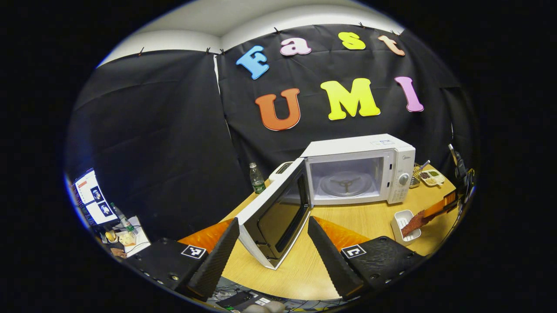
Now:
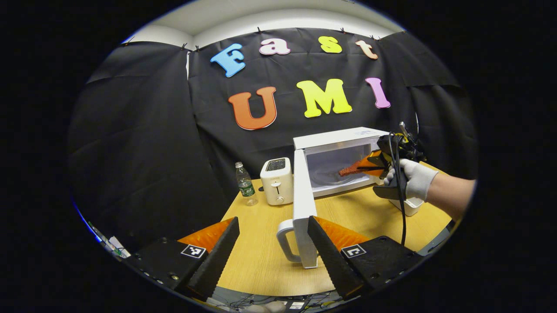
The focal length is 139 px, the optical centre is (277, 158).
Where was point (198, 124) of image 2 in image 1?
[229, 123]
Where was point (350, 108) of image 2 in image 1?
[378, 111]
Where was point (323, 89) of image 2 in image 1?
[348, 90]
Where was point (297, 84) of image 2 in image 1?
[321, 85]
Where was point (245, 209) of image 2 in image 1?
hidden
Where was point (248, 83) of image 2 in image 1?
[273, 84]
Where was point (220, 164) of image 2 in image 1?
[247, 161]
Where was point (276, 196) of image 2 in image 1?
hidden
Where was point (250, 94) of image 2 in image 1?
[275, 95]
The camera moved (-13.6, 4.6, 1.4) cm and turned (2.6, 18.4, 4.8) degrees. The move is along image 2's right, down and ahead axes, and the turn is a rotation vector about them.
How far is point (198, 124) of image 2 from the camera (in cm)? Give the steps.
In image 1: (229, 123)
Lens distortion: too large to triangulate
Estimated depth ≈ 75.1 cm
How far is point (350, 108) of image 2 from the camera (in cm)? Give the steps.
In image 1: (378, 111)
Lens distortion: too large to triangulate
Estimated depth ≈ 79.8 cm
